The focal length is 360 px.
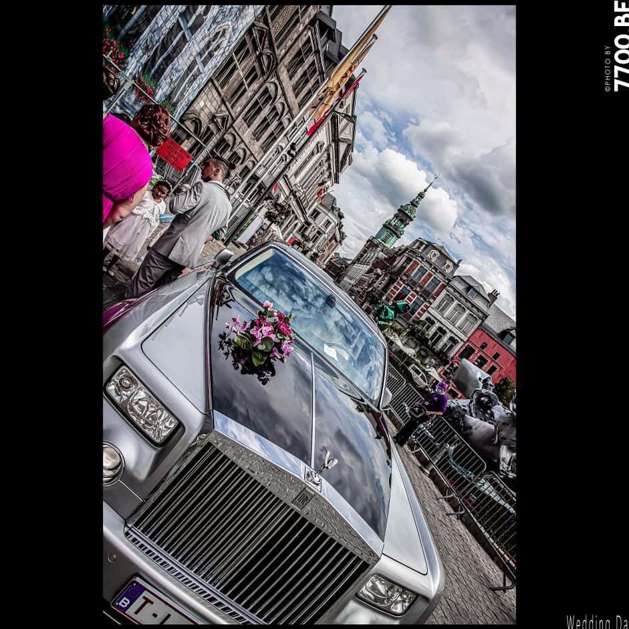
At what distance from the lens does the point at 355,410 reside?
113 inches

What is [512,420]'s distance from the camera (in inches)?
297

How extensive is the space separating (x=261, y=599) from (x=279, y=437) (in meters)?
0.77

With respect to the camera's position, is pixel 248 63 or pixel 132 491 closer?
pixel 132 491

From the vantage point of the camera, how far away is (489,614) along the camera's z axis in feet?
13.6

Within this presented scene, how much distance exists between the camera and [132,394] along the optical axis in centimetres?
182

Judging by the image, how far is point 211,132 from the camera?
88.3ft

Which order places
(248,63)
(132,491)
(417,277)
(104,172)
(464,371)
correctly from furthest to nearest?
(417,277)
(248,63)
(464,371)
(104,172)
(132,491)

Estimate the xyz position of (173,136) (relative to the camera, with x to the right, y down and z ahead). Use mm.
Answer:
(-9099, -11463, 23246)

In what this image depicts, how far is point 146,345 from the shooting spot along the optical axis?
2004 mm

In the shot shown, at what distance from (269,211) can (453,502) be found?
36298 millimetres

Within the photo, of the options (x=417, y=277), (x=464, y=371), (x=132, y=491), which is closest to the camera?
(x=132, y=491)

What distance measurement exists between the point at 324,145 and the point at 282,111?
26854mm

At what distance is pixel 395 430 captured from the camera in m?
9.62

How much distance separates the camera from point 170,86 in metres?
17.0

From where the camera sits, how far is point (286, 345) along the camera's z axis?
2.55 meters

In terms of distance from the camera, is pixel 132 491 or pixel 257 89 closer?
pixel 132 491

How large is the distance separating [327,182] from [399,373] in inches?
2515

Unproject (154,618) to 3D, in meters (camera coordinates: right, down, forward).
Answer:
(-0.74, 1.40, 1.66)

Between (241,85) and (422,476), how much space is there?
29078mm

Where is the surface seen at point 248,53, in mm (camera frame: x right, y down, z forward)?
(-4546, -17933, 24816)

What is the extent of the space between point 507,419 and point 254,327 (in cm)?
724
